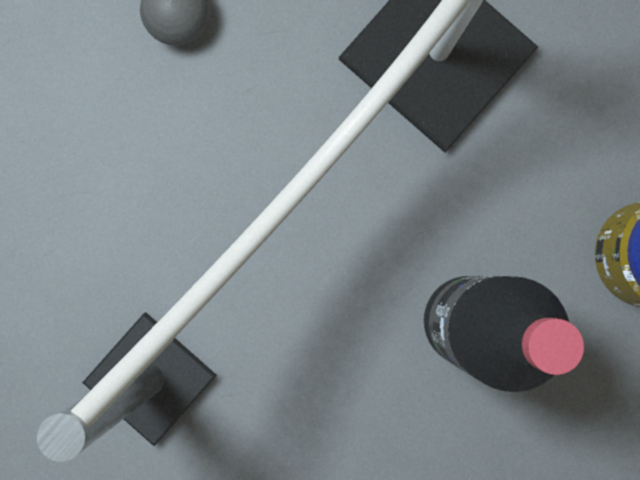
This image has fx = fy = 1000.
<question>What's the depth of point (428, 107) in this frame (inches)? No need to be exact.</question>
<answer>33 inches</answer>
<question>What's the depth of the bottle @ (502, 331) in this frame (inches)? No need to be exact.</question>
<answer>24 inches</answer>
<question>What's the depth of point (598, 367) in this frame (inches)? No need to be exact.</question>
<answer>33 inches</answer>
<question>What's the depth of point (479, 17) in this frame (inches)? No need to be exact.</question>
<answer>33 inches</answer>
<question>What's the depth of point (538, 321) in this frame (inches)? No need to be exact.</question>
<answer>22 inches</answer>
<question>What's the depth of point (192, 290) in this frame (inches)? No need to be exact.</question>
<answer>24 inches</answer>
<question>Quick one: depth of point (457, 21) (inches)? No need to be exact.</question>
<answer>28 inches</answer>
<question>What's the distance from my viewpoint to point (630, 231) (inches)? No need to be exact.</question>
<answer>30 inches</answer>
